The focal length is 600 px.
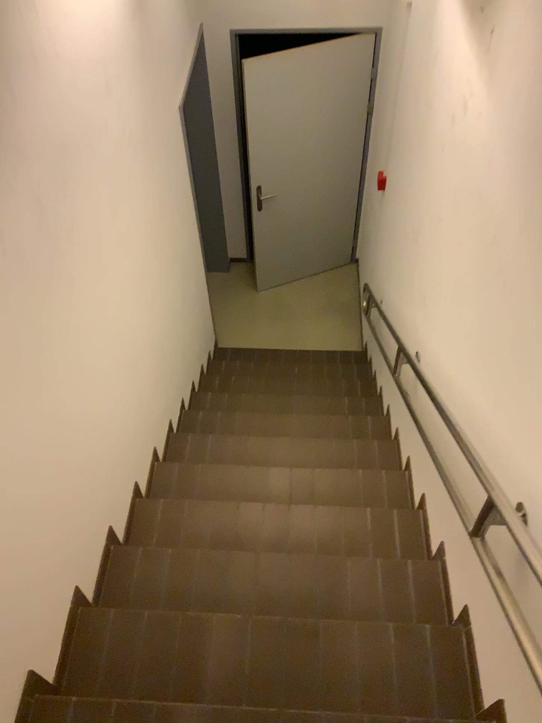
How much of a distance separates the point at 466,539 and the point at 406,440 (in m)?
1.03

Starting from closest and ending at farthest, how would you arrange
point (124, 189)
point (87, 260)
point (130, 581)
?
point (87, 260)
point (130, 581)
point (124, 189)

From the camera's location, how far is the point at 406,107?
3008 mm

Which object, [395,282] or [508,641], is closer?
[508,641]

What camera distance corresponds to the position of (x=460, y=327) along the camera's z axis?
1.91 meters

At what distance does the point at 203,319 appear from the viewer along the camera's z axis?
168 inches

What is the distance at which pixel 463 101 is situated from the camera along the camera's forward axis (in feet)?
6.23

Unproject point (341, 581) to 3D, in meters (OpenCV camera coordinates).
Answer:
(0.25, 0.80, 2.11)

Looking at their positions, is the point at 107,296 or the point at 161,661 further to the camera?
the point at 107,296

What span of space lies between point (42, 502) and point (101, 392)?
1.73 feet

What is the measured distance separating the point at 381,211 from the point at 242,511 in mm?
2450

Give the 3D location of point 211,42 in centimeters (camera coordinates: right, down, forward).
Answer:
(-38, -203, 391)

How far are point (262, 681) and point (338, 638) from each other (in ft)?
0.87

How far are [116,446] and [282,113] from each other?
110 inches

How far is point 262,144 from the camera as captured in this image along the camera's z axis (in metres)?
4.20

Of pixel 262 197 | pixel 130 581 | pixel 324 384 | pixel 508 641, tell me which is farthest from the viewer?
pixel 262 197

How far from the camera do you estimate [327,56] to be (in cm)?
393

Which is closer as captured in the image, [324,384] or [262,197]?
[324,384]

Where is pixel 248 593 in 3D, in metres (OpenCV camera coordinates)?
(-0.07, 0.81, 2.03)

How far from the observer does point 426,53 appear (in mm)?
2496

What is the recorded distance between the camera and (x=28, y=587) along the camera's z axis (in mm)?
1492

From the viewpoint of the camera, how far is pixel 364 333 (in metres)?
4.64

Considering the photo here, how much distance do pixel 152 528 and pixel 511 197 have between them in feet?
5.72
